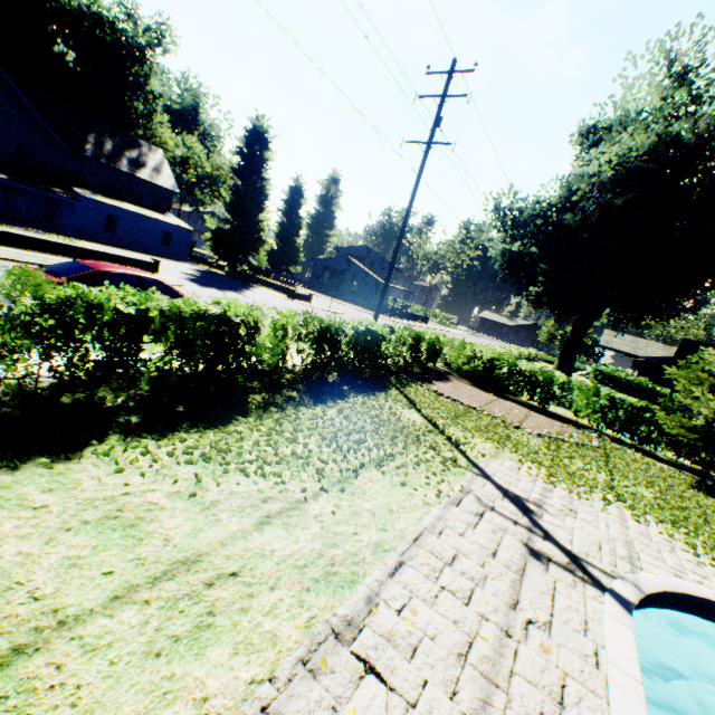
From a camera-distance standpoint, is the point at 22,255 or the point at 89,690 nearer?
the point at 89,690

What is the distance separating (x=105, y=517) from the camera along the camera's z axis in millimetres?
3680

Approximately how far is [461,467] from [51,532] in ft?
21.6

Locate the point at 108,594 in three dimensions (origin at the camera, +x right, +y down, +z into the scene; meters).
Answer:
(-2.05, 1.96, 2.96)

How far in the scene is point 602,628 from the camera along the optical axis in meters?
4.22

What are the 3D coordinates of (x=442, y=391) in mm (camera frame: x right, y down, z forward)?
(3358, 1339, 14047)

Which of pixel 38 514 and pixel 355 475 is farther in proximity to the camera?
pixel 355 475

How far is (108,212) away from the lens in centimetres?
3145

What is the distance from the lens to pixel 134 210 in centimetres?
3312

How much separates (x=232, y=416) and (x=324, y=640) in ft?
14.0

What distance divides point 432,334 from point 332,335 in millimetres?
7817

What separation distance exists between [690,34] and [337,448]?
30.7 m

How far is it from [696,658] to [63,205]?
4403cm

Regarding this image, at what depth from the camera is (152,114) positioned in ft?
145

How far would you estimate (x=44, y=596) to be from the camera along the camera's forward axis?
9.20 ft

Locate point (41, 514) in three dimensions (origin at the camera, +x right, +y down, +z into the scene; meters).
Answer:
(-3.09, 1.54, 3.50)

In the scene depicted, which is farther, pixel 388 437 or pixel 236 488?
pixel 388 437

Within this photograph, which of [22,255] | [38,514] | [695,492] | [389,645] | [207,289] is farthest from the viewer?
[207,289]

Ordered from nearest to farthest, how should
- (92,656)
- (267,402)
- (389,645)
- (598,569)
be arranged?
(92,656), (389,645), (598,569), (267,402)

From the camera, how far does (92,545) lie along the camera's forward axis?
10.9ft

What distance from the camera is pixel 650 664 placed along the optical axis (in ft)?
18.9

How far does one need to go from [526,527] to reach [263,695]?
4.84 metres

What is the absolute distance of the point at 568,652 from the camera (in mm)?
3734
